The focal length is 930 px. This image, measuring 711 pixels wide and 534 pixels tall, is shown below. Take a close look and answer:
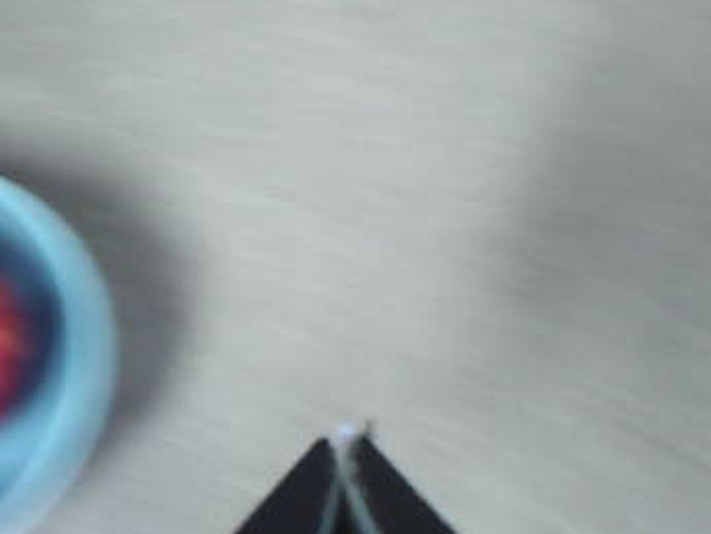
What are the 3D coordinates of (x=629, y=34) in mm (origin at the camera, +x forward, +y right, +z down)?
(359, 105, -89)

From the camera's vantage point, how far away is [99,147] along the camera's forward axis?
0.327 meters

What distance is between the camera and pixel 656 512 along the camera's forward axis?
1.084 ft

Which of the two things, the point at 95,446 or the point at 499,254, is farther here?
the point at 499,254

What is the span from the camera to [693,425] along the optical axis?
0.337 m

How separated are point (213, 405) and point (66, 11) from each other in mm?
150

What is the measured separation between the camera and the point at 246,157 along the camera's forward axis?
1.092 ft

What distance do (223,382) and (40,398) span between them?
0.060m

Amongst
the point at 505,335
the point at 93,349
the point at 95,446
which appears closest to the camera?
the point at 93,349

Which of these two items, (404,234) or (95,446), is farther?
(404,234)

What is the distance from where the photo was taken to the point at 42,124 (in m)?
0.326

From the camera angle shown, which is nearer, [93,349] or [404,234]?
[93,349]

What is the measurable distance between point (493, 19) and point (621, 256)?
0.101 metres

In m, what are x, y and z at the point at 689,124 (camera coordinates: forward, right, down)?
(0.356, 0.127, -0.054)

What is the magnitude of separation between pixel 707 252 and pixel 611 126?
0.194 ft

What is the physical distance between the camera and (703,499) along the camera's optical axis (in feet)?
1.093

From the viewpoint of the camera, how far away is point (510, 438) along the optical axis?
12.92 inches

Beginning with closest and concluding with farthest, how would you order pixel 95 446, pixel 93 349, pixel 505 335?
pixel 93 349 < pixel 95 446 < pixel 505 335

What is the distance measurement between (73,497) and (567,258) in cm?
19.2

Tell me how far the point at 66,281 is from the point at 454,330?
135mm

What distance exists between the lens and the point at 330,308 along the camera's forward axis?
1.076ft

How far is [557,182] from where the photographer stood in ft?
1.135

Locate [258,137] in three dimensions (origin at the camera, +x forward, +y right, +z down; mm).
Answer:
(335, -35, -47)
